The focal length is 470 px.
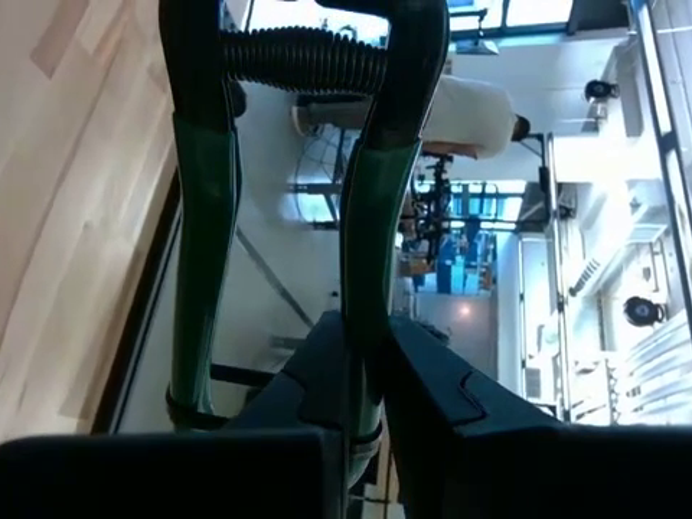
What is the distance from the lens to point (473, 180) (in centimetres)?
443.2

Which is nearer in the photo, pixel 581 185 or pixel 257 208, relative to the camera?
pixel 257 208

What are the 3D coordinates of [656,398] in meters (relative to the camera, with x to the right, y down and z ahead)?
(2.088, 0.936, 3.218)

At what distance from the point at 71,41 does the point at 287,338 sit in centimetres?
311.6

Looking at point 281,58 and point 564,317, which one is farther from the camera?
point 564,317

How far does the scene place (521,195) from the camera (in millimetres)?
4354

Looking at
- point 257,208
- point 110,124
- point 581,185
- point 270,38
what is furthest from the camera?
point 581,185

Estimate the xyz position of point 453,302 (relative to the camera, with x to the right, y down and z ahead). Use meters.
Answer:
(1.002, 0.398, 4.457)

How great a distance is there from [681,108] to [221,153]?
166.78 inches

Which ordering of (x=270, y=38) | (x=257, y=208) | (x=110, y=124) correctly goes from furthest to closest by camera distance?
(x=257, y=208)
(x=110, y=124)
(x=270, y=38)

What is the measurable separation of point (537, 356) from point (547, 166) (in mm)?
1724

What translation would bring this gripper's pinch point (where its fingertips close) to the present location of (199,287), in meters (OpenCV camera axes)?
(-0.034, -0.013, -0.021)

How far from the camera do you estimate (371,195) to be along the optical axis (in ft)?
0.286

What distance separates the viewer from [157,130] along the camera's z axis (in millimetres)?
512

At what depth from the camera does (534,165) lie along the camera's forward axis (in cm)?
436.8

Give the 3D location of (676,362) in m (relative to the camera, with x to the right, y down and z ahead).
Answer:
(2.138, 0.667, 3.098)

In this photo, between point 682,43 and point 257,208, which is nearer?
point 257,208

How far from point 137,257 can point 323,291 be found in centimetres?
375.7

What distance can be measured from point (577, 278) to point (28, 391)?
175.97 inches

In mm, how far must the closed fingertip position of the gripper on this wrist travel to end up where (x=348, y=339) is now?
20

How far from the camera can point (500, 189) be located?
4.382 meters

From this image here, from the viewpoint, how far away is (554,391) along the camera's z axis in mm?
4174

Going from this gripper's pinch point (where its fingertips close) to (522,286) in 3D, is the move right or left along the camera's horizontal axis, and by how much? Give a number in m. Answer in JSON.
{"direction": "right", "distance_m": 1.593}

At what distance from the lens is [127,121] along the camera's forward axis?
18.20 inches

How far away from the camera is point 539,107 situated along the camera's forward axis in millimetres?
4438

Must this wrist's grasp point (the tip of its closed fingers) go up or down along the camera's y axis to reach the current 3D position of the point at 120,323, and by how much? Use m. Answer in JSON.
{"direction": "down", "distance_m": 0.047}

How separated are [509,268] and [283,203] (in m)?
2.296
